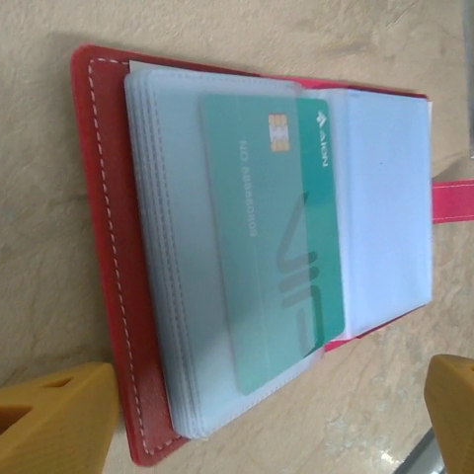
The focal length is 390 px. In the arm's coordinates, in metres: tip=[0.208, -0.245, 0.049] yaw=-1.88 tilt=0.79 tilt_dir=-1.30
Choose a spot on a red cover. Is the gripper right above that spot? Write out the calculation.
Red cover: pixel (98, 68)
Where the gripper would land: (223, 352)
Offset right in the picture ≈ -0.031 m
Offset up in the picture ≈ 0.073 m
Picture right, in the arm's axes = (cos(yaw), sin(yaw)) = (cos(-1.88), sin(-1.88)) = (-0.304, -0.953)
Picture up, in the arm's axes = (-sin(yaw), cos(yaw)) = (0.953, -0.304)
Move = offset right × picture right + offset up × picture up = -0.031 × (-0.304, -0.953) + 0.073 × (0.953, -0.304) = (0.079, 0.007) m
New position = tip + move = (0.208, -0.245) + (0.079, 0.007) = (0.287, -0.238) m
Distance to move = √(0.079² + 0.007²) = 0.079 m
Lined up (within 0.02 m)? 0.079 ≥ 0.02, so no
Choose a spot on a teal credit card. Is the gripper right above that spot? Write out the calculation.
Teal credit card: pixel (270, 145)
Where the gripper would land: (223, 352)
Offset right in the picture ≈ 0.016 m
Offset up in the picture ≈ 0.060 m
Picture right, in the arm's axes = (cos(yaw), sin(yaw)) = (cos(-1.88), sin(-1.88)) = (-0.304, -0.953)
Picture up, in the arm's axes = (-sin(yaw), cos(yaw)) = (0.953, -0.304)
Move = offset right × picture right + offset up × picture up = 0.016 × (-0.304, -0.953) + 0.060 × (0.953, -0.304) = (0.052, -0.033) m
New position = tip + move = (0.208, -0.245) + (0.052, -0.033) = (0.260, -0.278) m
Distance to move = √(0.052² + (-0.033)²) = 0.062 m
Lined up (within 0.02 m)? 0.062 ≥ 0.02, so no
